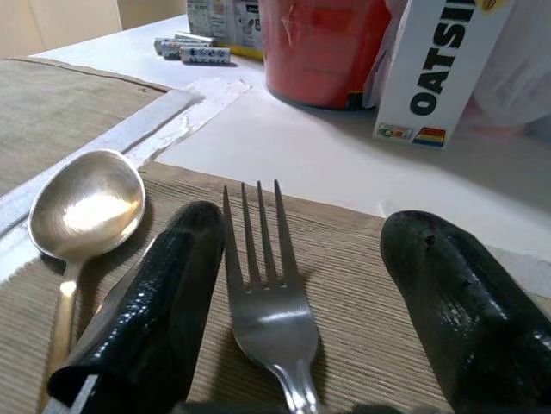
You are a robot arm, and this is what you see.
How distant is the surface at (340, 72) from the surface at (67, 88)? Answer in a sentence. I get 19.5 centimetres.
How far away does the red bowl at pixel (323, 48) sit from the point where this was shot? Tell me briefly. 22.1 centimetres.
Going by depth from the camera, is the fork at pixel (267, 301) the nearer one relative to the spoon at pixel (87, 203)? Yep.
I'd like to know the distance between the fork at pixel (267, 301) and the red bowl at pixel (323, 48). Answer in a sentence. It comes to 17.2 centimetres.
Order the surface at (340, 72) and the surface at (492, 19) by distance to the camera: which is closest? Answer in a sentence. The nearer one is the surface at (492, 19).
please estimate depth for the surface at (300, 108)
Tell me briefly. Somewhere near 25.2 centimetres.
Tell me how far it is between the spoon at pixel (87, 203) and the surface at (332, 82). Tell me briefly. Straight line: 16.9 centimetres.
The surface at (180, 145) and the surface at (20, 90): distance? Tell me briefly. Roughly 13.9 centimetres in a straight line.
